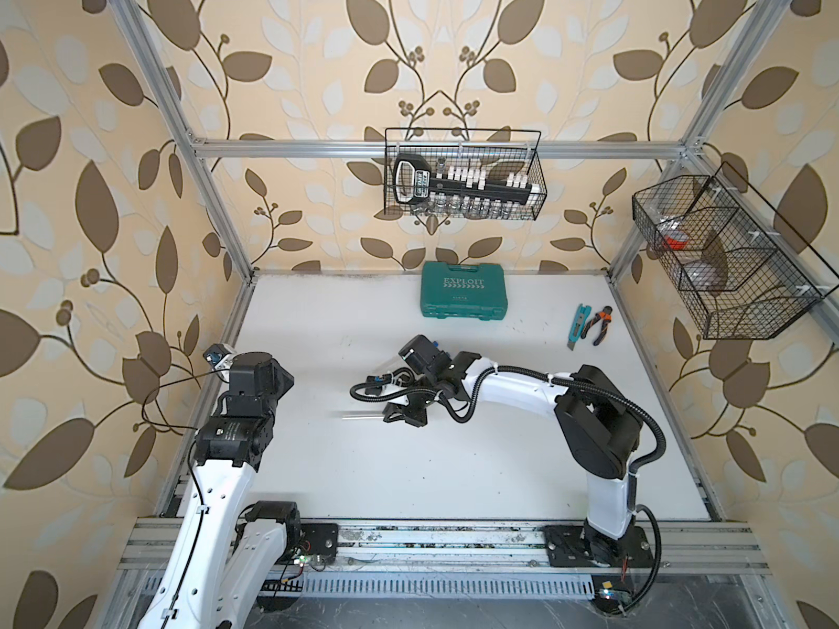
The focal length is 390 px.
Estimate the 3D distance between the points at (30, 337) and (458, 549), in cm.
80.9
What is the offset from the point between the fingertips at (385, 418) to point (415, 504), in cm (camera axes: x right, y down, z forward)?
6.5, 16.7, -4.8
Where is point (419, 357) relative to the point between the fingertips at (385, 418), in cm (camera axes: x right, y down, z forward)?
7.1, -15.1, -13.0
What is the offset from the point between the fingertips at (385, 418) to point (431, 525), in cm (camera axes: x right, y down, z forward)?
9.8, 19.7, -7.2
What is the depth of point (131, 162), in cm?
77.3
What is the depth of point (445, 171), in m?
0.832
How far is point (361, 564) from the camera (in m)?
0.735
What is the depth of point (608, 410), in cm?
53.5
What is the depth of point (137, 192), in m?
0.785
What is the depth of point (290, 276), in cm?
122.2
